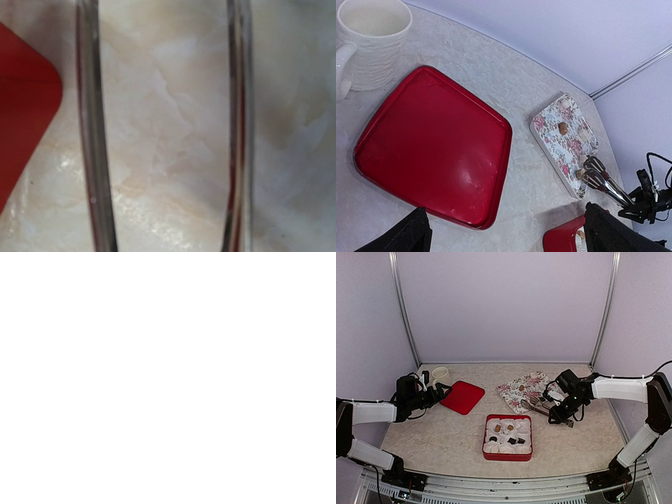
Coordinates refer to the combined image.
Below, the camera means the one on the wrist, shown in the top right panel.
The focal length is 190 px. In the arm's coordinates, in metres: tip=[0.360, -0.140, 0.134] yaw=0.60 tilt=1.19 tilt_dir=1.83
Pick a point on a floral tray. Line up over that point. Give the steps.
Floral tray: pixel (551, 137)
Spot straight below the gripper: (432, 224)
Error right in the picture ≈ 0.235 m
Error up in the picture ≈ 0.199 m
Picture right, in the arm's axes = (cos(yaw), sin(yaw)) = (cos(0.60), sin(0.60)) = (0.825, 0.565)
Picture up, in the arm's axes = (-sin(yaw), cos(yaw)) = (-0.565, 0.825)
Move = error right × picture right + error up × picture up = 0.235 × (0.825, 0.565) + 0.199 × (-0.565, 0.825) = (0.081, 0.297) m
Target = tip + move = (0.360, -0.140) + (0.081, 0.297) = (0.441, 0.157) m
Distance to move = √(0.081² + 0.297²) = 0.308 m
Lined up already (within 0.02 m)? 0.308 ≥ 0.02, so no
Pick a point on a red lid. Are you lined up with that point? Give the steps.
Red lid: pixel (435, 144)
Spot straight below the gripper: (432, 224)
Error right in the picture ≈ -0.010 m
Error up in the picture ≈ 0.097 m
Picture right, in the arm's axes = (cos(yaw), sin(yaw)) = (cos(0.60), sin(0.60)) = (0.825, 0.565)
Picture up, in the arm's axes = (-sin(yaw), cos(yaw)) = (-0.565, 0.825)
Move = error right × picture right + error up × picture up = -0.010 × (0.825, 0.565) + 0.097 × (-0.565, 0.825) = (-0.063, 0.074) m
Target = tip + move = (0.360, -0.140) + (-0.063, 0.074) = (0.297, -0.066) m
Distance to move = √((-0.063)² + 0.074²) = 0.097 m
Lined up (within 0.02 m)? 0.097 ≥ 0.02, so no
